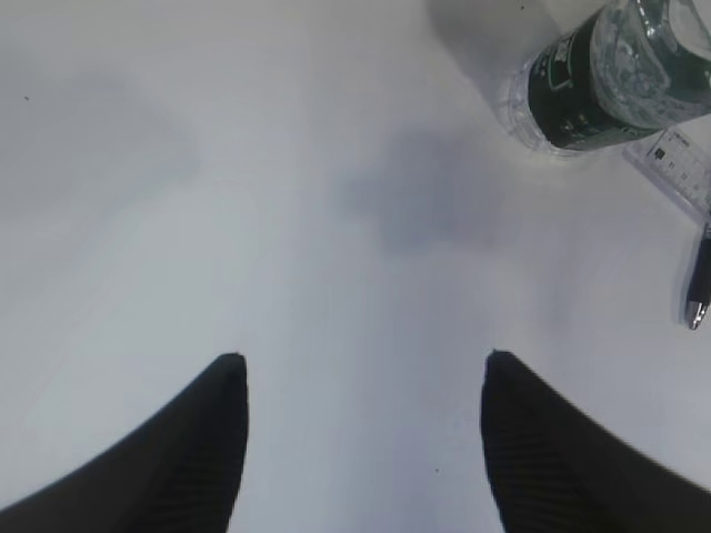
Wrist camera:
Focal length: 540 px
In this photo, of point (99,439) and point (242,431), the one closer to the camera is point (242,431).
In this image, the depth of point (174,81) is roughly 276 mm.
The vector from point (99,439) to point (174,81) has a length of 180 mm.
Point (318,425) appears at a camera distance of 288 mm.
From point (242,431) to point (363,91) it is 218 mm.
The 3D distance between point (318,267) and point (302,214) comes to 29 mm.
